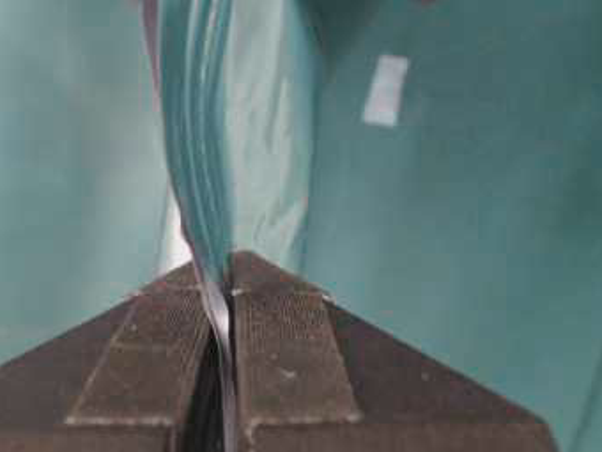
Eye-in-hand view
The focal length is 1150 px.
<question>From this vantage point, how far off is pixel (581, 160) (cm)?</question>
<answer>Around 32.2 cm</answer>
<question>Please report the distance between the lens and pixel (362, 93). In cm, please.</question>
<answer>Around 30.2 cm</answer>
<question>I'd like the distance from the camera to pixel (397, 438). In cm, please.</question>
<answer>Around 8.9 cm</answer>
<question>What's the depth of pixel (551, 101) in this frame (cm)?</question>
<answer>Around 31.4 cm</answer>
<question>Tell me the distance from the viewpoint to pixel (563, 87). In cm, please.</question>
<answer>Around 31.3 cm</answer>
